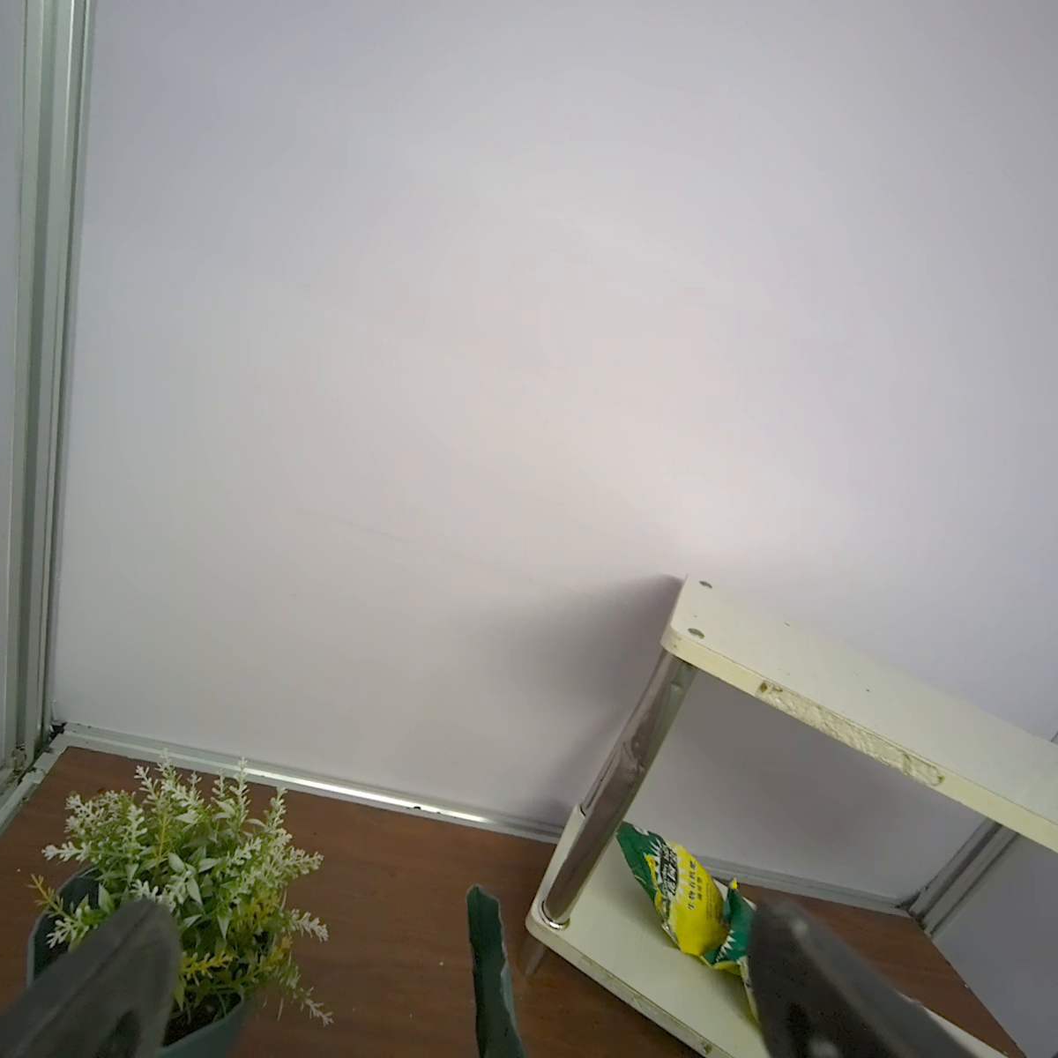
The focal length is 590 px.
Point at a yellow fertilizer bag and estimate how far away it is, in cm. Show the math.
Pixel: (707, 912)
Edges: (671, 939), (721, 886)
Span in pixels = √((721 - 671)² + (939 - 886)²) = 73 px
Actual span ≈ 6.6 cm
Distance = focal length · actual span / span in pixels = 590 · 6.6 / 73 = 53.3 cm
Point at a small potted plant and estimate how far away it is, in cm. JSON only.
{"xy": [178, 846], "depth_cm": 34.8}
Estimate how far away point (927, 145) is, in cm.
48.4
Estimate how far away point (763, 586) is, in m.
0.621
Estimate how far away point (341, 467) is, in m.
0.553
